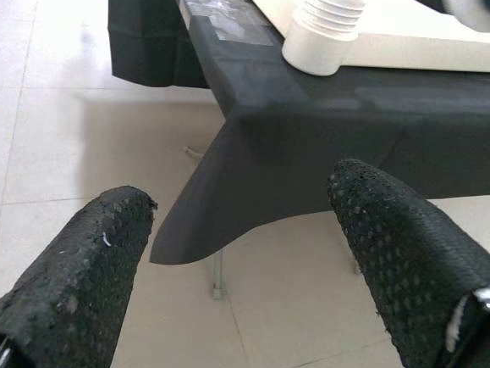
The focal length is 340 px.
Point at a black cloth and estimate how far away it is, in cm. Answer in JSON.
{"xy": [423, 267], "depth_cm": 6.4}
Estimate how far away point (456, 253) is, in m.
0.062
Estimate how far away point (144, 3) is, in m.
0.867
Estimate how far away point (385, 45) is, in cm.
31.1
